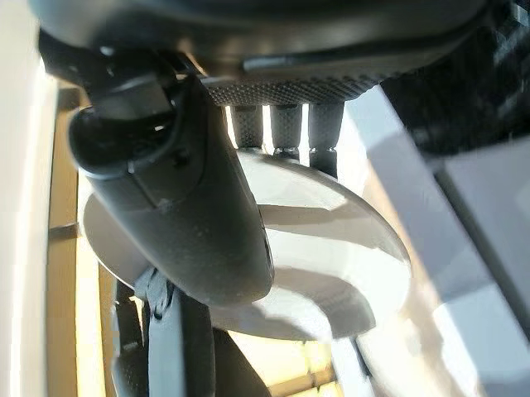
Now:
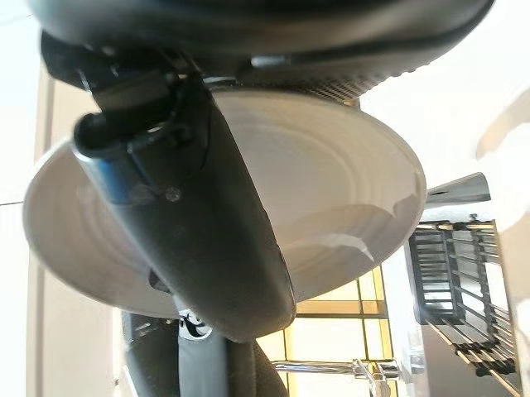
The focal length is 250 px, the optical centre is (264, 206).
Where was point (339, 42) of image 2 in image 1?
on the gripper
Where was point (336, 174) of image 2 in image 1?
hidden
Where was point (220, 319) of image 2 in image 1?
on the gripper
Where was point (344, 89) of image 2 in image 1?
on the gripper
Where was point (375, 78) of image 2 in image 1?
on the gripper
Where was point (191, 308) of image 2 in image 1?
on the gripper
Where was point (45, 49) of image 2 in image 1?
on the gripper
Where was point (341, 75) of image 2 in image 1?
on the gripper
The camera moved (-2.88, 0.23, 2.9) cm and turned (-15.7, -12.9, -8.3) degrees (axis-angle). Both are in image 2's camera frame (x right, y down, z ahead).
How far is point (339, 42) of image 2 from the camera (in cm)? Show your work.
Same point in image 1: it moves with the camera, so can't triangulate
Estimated depth ~ 4.9 cm
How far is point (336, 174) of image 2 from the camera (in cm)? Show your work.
Same point in image 1: hidden, so can't triangulate
Estimated depth ~ 13.2 cm
